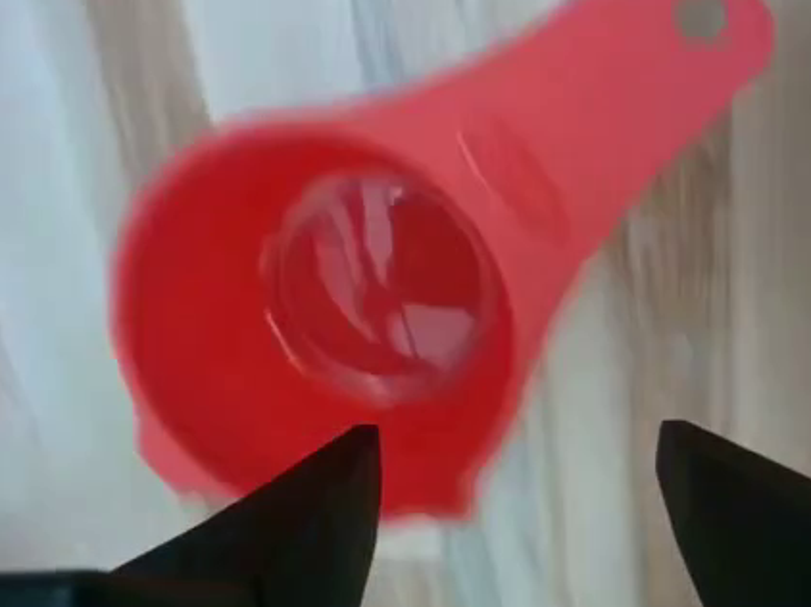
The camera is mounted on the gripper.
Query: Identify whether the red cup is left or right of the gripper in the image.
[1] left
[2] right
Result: 1
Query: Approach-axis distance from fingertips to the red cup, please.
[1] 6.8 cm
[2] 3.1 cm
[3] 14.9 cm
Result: 1
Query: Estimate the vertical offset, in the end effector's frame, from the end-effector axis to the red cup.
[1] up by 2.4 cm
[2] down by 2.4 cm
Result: 1
